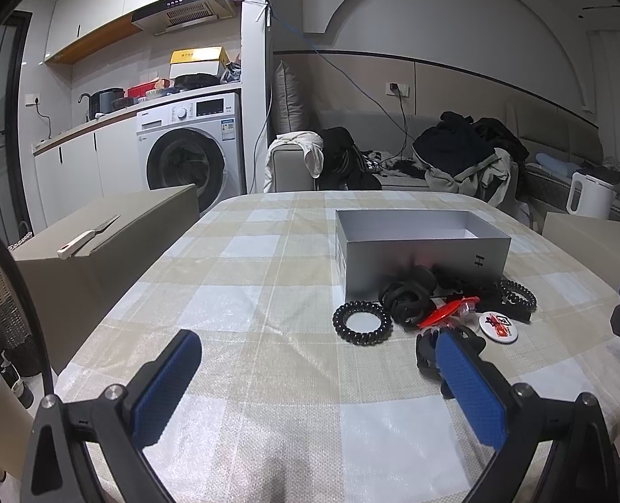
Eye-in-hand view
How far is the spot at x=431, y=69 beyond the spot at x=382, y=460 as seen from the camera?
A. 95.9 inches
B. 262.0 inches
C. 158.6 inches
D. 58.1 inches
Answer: D
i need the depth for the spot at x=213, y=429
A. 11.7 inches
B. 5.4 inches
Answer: B
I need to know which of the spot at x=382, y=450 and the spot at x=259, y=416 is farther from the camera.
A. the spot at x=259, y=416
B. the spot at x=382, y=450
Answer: A
